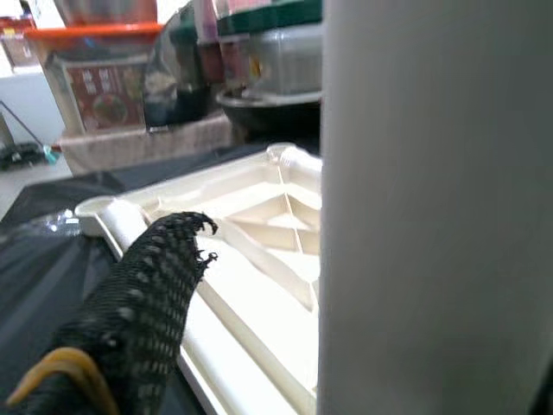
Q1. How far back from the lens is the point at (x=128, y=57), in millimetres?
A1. 951 mm

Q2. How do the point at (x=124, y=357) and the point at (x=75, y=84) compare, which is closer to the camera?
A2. The point at (x=124, y=357)

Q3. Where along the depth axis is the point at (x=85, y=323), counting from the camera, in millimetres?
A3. 65 mm

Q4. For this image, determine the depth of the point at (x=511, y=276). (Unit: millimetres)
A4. 39 mm

